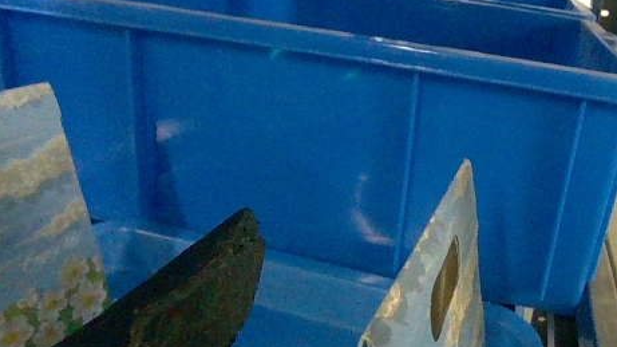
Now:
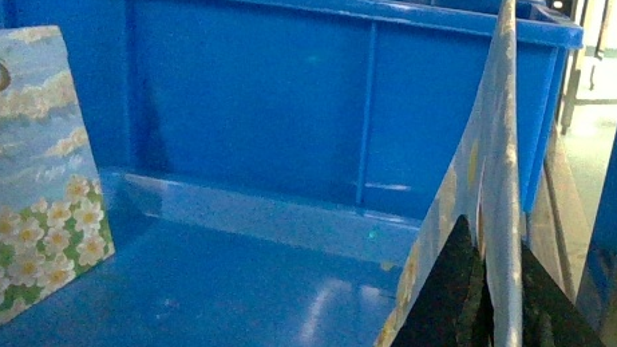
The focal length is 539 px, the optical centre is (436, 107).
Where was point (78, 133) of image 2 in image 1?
[75, 205]
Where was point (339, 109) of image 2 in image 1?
[374, 167]
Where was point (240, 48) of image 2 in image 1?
[260, 97]
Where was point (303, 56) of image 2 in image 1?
[332, 108]
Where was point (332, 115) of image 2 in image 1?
[366, 174]
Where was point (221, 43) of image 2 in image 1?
[239, 90]
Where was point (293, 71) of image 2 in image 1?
[322, 124]
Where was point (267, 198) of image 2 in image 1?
[291, 266]
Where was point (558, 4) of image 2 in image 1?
[605, 13]
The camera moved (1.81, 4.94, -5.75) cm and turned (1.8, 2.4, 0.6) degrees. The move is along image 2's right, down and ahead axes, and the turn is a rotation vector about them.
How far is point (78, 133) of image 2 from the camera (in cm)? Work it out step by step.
In image 1: (75, 205)
Lens distortion: small
With the camera's turn undone = (75, 205) rotated by (-1.8, -2.4, -0.6) degrees = (40, 230)
Parallax in y = 230 - 133 = 97 px
Pixels from centre = 230 - 107 = 123 px
Depth = (focal length * move down - pixels from centre * move ahead) / parallax = (539 * 4.94 - 123 * (-5.75)) / 97 = (2662.66 - (-707.25)) / 97 = 3369.91 / 97 = 34.7 cm
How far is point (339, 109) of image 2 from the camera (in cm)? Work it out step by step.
In image 1: (374, 167)
Lens distortion: small
With the camera's turn undone = (374, 167) rotated by (-1.8, -2.4, -0.6) degrees = (351, 185)
Parallax in y = 185 - 109 = 76 px
Pixels from centre = 185 - 107 = 78 px
Depth = (focal length * move down - pixels from centre * move ahead) / parallax = (539 * 4.94 - 78 * (-5.75)) / 76 = (2662.66 - (-448.5)) / 76 = 3111.16 / 76 = 40.9 cm
